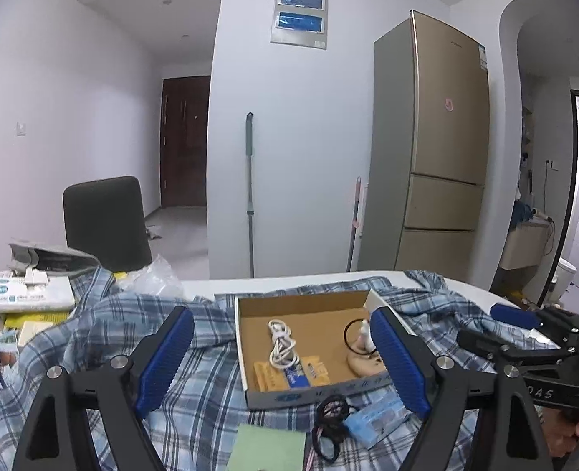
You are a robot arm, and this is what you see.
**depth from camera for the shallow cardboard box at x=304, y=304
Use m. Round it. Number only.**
0.42

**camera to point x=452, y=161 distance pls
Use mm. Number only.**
1005

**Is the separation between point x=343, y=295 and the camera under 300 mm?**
No

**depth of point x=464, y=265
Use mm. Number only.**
1228

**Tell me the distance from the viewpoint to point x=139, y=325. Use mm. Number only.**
290

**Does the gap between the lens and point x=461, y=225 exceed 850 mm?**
Yes

